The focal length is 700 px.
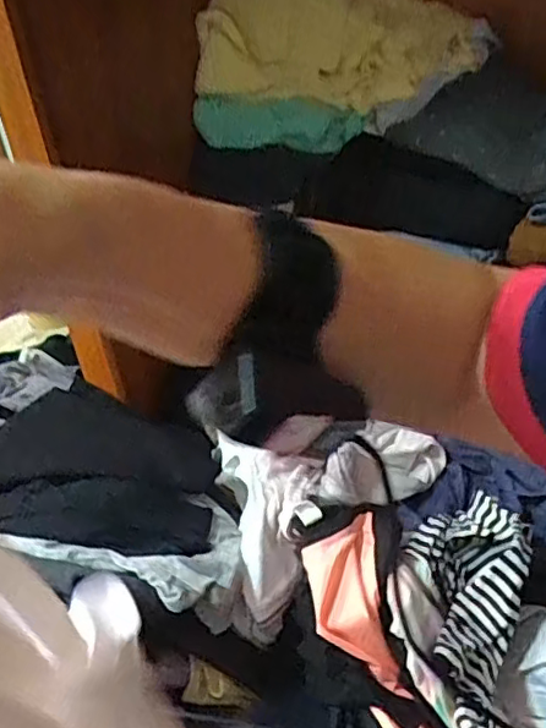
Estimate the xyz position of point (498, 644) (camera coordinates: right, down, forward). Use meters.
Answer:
(0.225, 0.279, 0.674)

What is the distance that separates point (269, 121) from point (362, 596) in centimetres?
57.4

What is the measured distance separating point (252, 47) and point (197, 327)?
69.0cm

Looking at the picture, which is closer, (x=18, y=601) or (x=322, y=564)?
(x=18, y=601)

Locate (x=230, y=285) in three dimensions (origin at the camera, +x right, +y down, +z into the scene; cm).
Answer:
(-1.6, -2.9, 26.0)

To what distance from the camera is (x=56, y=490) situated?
2.528ft

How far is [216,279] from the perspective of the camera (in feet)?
0.847

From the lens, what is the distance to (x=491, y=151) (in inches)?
29.72

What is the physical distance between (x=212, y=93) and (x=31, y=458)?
53.7 centimetres

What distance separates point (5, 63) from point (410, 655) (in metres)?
0.652

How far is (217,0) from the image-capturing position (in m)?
0.853

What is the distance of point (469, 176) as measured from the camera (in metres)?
0.814

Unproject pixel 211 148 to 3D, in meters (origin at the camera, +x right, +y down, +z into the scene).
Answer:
(-0.084, -0.289, 0.965)

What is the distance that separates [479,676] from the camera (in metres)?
0.653

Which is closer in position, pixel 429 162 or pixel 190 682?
pixel 190 682

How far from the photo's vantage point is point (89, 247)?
22.3 cm

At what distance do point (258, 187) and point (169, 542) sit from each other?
0.532m

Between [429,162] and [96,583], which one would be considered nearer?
[96,583]

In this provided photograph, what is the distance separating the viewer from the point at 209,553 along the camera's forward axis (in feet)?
2.397

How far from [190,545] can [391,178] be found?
1.670 feet

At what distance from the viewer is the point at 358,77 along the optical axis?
0.857m

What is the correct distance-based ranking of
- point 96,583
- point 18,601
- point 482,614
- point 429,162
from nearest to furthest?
1. point 18,601
2. point 96,583
3. point 482,614
4. point 429,162

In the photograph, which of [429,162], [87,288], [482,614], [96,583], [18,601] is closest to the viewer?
[87,288]
